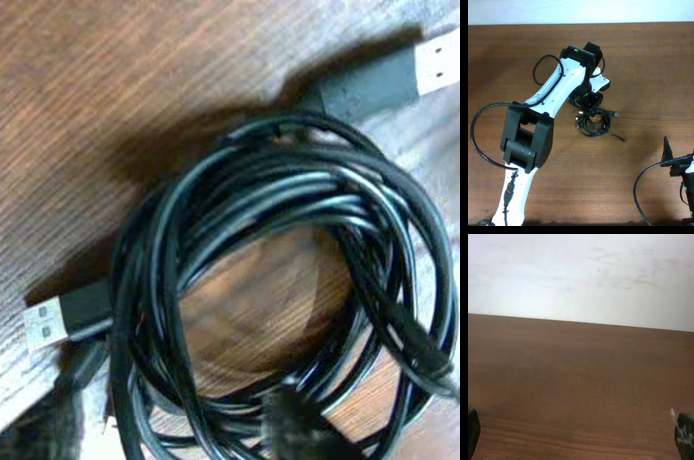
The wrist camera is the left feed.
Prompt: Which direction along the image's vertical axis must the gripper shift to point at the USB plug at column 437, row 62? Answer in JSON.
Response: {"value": "up"}

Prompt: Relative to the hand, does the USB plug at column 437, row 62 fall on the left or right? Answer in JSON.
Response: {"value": "right"}

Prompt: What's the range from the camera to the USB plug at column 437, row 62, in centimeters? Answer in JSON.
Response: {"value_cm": 11.4}

